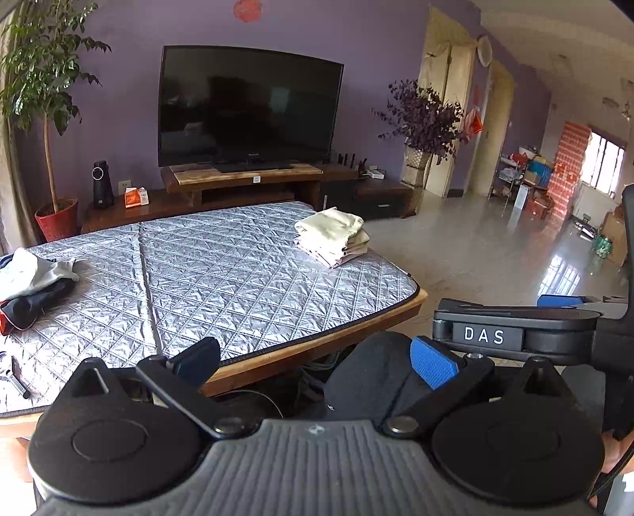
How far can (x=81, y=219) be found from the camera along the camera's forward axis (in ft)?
3.989

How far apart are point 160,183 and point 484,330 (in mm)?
1910

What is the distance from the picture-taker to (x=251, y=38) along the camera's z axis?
1.382 m

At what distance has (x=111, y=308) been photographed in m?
0.533

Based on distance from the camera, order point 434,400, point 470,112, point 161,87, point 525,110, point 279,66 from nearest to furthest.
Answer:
point 434,400 → point 161,87 → point 279,66 → point 470,112 → point 525,110

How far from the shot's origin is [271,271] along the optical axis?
743 mm

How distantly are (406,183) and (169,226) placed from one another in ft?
6.909

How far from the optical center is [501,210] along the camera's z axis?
348.4cm

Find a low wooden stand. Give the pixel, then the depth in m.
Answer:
(246, 179), 1.504 m

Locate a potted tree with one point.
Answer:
(48,119)

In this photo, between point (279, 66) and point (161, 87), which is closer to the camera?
point (161, 87)

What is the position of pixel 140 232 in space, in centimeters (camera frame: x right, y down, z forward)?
(-56.5, -12.0, 83.6)

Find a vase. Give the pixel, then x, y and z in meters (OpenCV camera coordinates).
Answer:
(415, 162), at (0.858, -0.904, 2.306)

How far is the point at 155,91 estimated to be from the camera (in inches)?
51.14

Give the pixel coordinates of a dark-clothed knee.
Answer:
(373, 373)

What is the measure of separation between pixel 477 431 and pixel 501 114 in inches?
196.49

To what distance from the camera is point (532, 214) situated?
3.834m

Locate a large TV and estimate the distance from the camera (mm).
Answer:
(248, 105), 1425 mm

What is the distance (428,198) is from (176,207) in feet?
9.049

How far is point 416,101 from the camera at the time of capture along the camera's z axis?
78.49 inches

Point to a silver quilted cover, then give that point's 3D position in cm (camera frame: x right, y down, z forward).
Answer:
[222, 274], at (-22.8, 1.4, 70.6)

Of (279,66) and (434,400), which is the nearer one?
(434,400)

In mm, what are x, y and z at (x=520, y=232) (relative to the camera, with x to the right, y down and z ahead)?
(2418, -425, 2841)
